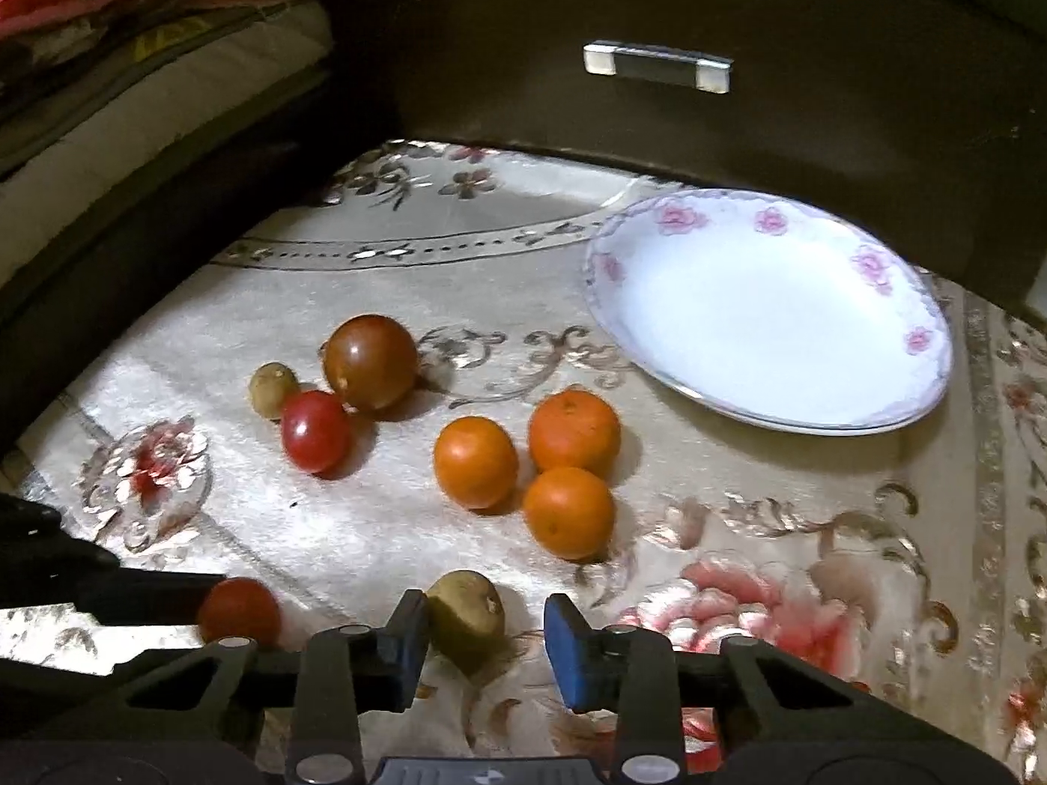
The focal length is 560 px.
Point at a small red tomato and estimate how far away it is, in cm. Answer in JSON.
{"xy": [315, 425], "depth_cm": 21.4}
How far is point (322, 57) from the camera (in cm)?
36.4
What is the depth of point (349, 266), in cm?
31.7
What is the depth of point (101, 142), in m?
0.246
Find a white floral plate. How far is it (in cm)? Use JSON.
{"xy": [748, 300], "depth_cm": 25.2}
